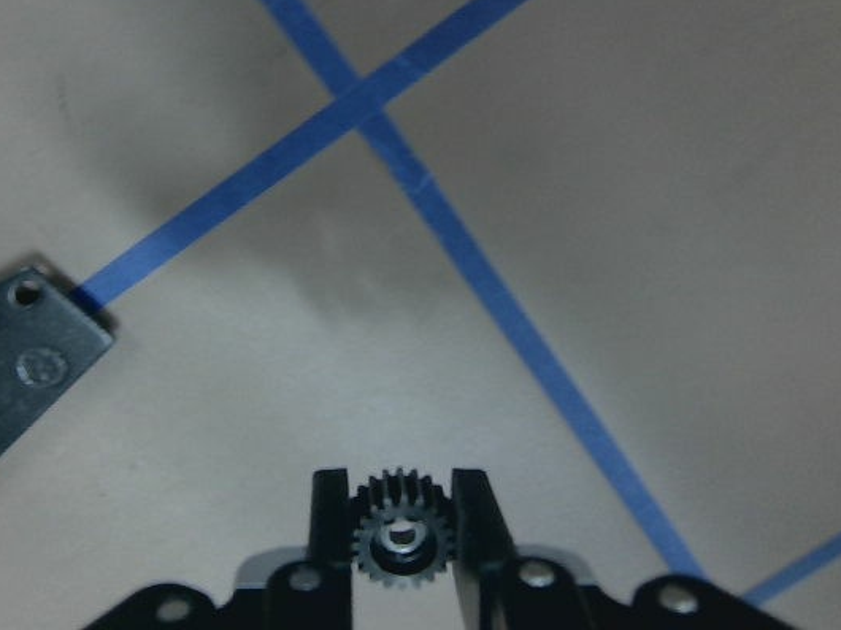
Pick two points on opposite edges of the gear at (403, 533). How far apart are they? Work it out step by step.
Actual size ≈ 2.2 cm
Opposite edges: (403, 470), (403, 586)
Apparent size = 586 − 470 = 116 px
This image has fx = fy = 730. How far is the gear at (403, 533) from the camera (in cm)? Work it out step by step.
Depth = focal length × actual size ÷ apparent size = 730 × 2.2 ÷ 116 = 13.8 cm
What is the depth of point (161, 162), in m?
0.218
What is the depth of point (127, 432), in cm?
24.1
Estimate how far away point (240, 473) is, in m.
0.248
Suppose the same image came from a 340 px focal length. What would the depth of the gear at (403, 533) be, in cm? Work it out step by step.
Depth = focal length × actual size ÷ apparent size = 340 × 2.2 ÷ 116 = 6.4 cm
